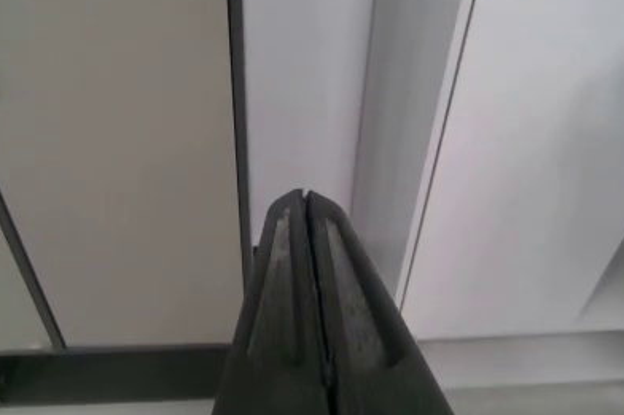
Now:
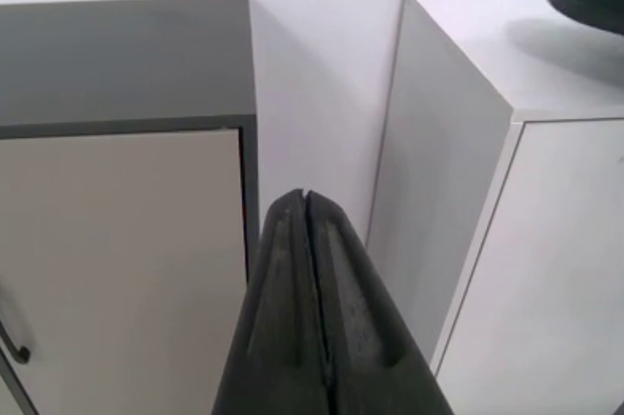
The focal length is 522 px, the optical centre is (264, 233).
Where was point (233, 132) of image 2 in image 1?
out of view
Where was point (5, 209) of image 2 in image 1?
out of view
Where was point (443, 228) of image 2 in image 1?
out of view
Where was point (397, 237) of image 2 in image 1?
[404, 1]
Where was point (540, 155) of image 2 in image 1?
out of view
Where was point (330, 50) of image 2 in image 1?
out of view
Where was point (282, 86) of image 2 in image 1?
out of view
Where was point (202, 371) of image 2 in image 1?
[181, 109]
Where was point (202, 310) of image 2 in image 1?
[180, 0]
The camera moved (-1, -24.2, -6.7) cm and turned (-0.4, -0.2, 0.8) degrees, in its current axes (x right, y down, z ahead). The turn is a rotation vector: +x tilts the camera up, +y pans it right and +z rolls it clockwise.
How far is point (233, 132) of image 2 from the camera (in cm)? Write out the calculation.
Match in image 1: out of view, so can't triangulate
Estimated depth ≈ 34.8 cm
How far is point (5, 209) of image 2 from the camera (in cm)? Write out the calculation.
Match in image 1: out of view, so can't triangulate
Estimated depth ≈ 37.3 cm
